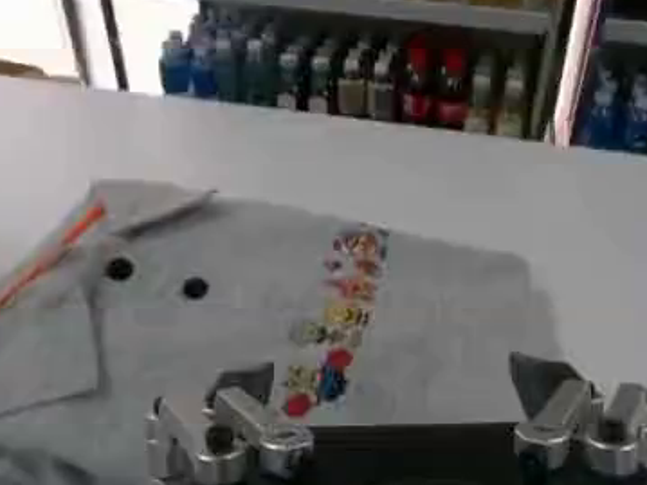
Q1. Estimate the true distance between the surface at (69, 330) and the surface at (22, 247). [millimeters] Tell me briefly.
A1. Roughly 113 millimetres.

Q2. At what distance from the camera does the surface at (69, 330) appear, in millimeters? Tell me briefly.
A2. The surface at (69, 330) sits about 316 millimetres away.

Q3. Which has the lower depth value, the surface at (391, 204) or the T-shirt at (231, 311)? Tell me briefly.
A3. The T-shirt at (231, 311) is nearer the lens.

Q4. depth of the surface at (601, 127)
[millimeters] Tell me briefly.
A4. It's 1194 millimetres away.

